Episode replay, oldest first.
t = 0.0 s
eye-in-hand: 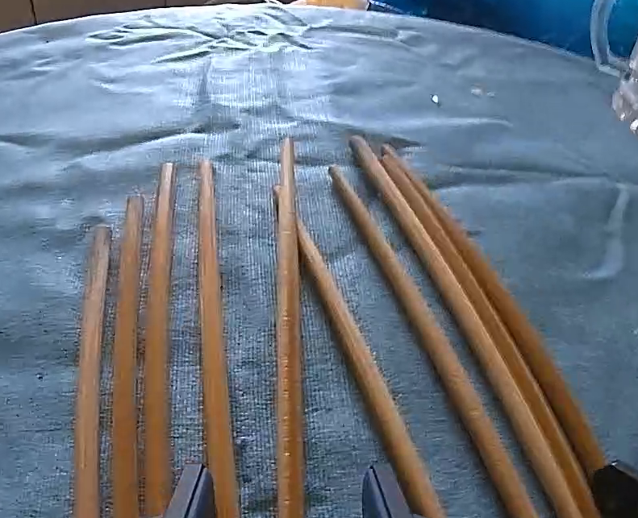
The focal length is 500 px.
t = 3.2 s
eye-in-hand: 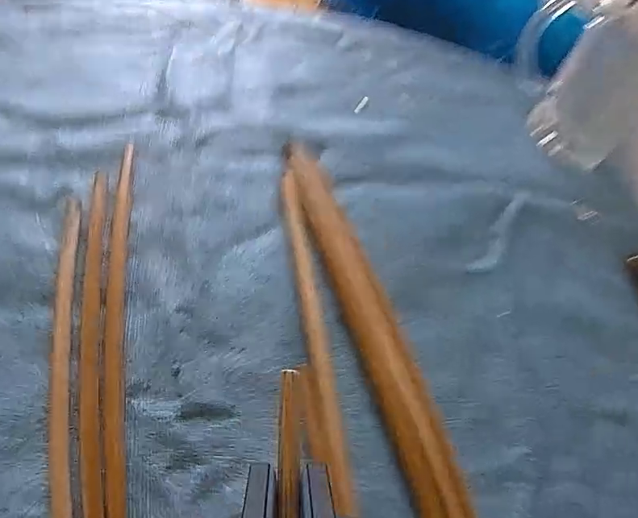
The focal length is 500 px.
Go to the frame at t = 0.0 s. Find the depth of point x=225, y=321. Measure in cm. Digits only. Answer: 16.1
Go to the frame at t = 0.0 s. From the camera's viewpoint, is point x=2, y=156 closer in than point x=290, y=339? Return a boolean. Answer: False
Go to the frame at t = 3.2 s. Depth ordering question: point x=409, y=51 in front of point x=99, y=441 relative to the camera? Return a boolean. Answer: False
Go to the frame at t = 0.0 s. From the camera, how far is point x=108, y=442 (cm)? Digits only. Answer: 12.7
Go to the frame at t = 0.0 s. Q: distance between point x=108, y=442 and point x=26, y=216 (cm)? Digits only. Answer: 11.3
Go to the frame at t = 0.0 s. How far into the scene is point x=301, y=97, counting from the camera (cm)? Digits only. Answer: 26.3
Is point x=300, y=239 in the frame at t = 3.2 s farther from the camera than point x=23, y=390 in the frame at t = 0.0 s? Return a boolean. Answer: True
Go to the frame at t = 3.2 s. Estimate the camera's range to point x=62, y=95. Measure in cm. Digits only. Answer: 26.9
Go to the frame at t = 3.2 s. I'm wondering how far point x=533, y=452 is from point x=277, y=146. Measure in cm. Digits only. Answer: 21.5
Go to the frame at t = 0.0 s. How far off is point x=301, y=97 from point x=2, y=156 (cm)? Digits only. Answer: 16.1
